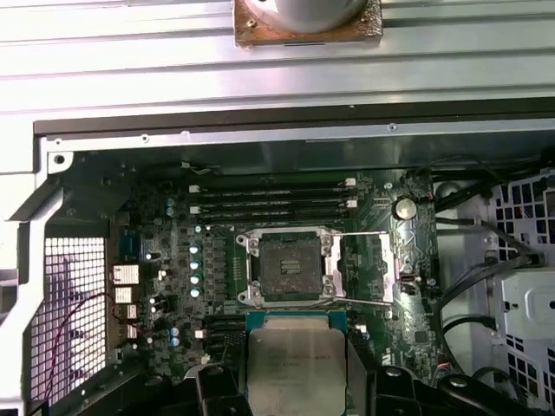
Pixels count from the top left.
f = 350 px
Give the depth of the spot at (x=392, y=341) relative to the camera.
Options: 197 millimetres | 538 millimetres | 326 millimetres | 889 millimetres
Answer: 326 millimetres
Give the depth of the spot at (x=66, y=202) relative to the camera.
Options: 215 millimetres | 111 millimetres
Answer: 215 millimetres
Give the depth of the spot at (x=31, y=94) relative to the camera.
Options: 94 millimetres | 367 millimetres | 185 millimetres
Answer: 367 millimetres
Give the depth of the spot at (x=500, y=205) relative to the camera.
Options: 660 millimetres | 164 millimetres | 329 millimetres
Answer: 329 millimetres
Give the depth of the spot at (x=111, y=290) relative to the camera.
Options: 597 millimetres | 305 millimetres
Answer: 305 millimetres
